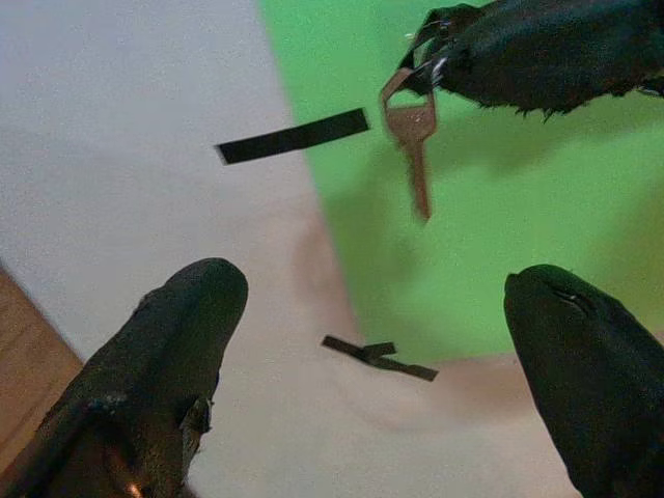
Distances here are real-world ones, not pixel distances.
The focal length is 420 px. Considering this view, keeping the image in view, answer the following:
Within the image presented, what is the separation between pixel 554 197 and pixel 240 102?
250 millimetres

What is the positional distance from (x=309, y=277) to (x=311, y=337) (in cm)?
7.5

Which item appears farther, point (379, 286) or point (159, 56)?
point (379, 286)

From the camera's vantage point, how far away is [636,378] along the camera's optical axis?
6.2cm

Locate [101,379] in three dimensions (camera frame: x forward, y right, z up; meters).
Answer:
(0.061, -0.034, -0.019)

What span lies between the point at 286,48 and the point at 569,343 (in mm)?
270

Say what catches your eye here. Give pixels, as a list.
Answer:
- brass key [413,139]

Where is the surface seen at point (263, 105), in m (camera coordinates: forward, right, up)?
(0.306, -0.052, 0.106)

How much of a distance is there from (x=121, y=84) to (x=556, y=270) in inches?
12.44

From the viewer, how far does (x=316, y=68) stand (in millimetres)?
290

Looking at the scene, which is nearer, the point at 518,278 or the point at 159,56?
the point at 518,278

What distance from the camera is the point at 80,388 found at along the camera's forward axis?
61 mm

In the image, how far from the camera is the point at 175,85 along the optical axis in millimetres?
301

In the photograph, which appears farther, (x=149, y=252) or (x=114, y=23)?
(x=149, y=252)

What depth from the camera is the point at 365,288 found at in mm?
388

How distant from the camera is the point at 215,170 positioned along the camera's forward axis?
1.098 ft

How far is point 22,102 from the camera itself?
1.023ft

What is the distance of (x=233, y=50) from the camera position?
28.7 centimetres
